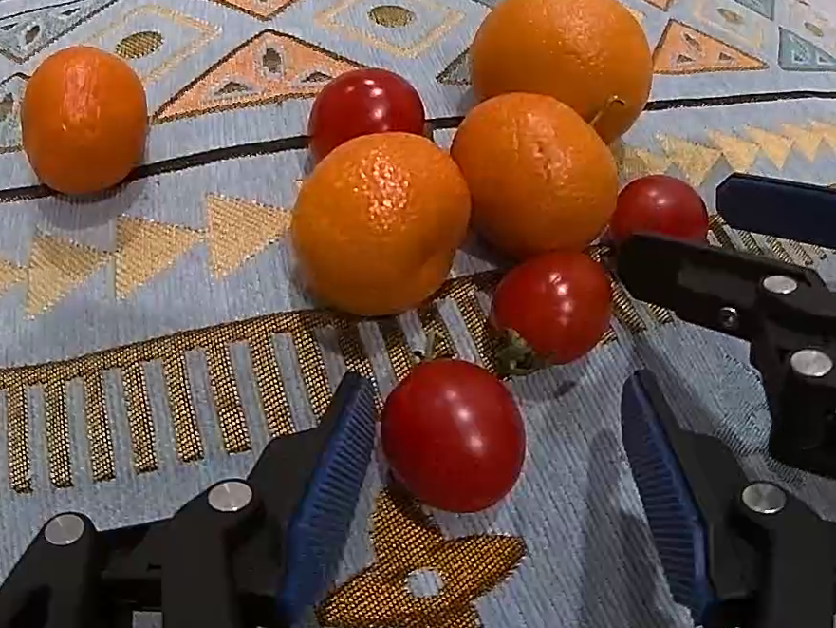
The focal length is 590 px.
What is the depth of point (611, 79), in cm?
16.5
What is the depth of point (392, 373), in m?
0.13
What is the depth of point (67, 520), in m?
0.06
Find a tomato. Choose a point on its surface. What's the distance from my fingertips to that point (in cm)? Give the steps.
Where the fingertips would meet: pixel (494, 394), depth: about 13.1 cm
Tomato: pixel (454, 436), depth: about 10.1 cm
Forward = object depth - fingertip depth = 10.1 - 13.1 = -3.0 cm
Right of the fingertips: about -0.7 cm
Down from the fingertips: about 0.0 cm
Distance = sqrt(forward^2 + right^2 + down^2) = sqrt((-3.0)^2 + (-0.7)^2 + 0.0^2) = 3.1 cm
